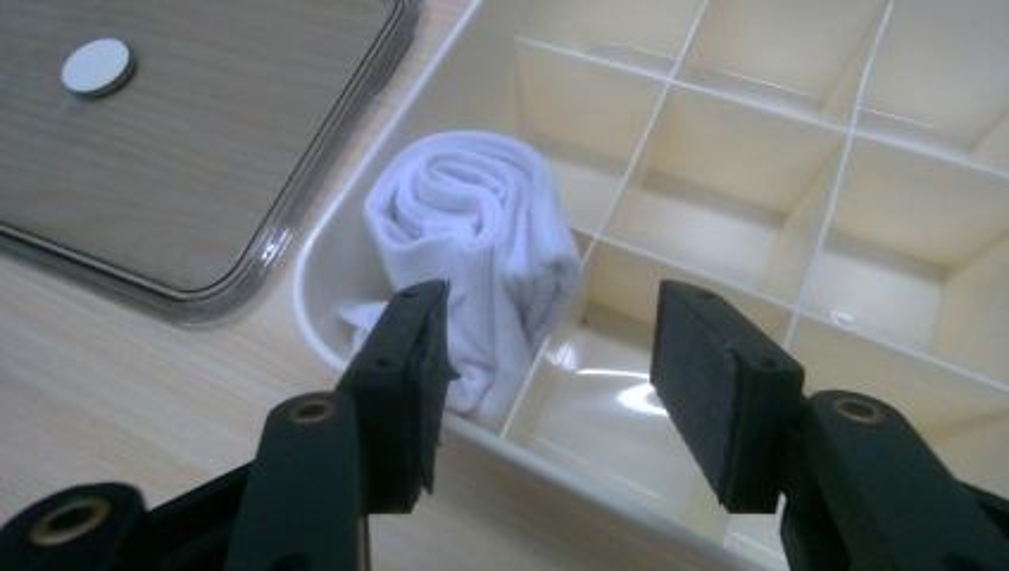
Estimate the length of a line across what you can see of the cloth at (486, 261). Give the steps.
True size ≈ 6.7 cm
Edge pixels: (429, 136), (531, 359)
Size in pixels = √((531 − 429)² + (359 − 136)²) = 245 px
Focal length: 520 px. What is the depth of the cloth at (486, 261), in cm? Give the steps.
Distance = focal length × true size / size in pixels = 520 × 6.7 / 245 = 14.2 cm
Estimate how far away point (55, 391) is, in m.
0.21
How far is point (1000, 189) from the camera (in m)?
0.15
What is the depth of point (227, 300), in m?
0.21
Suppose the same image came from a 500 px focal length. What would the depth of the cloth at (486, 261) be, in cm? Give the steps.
Distance = focal length × true size / size in pixels = 500 × 6.7 / 245 = 13.7 cm
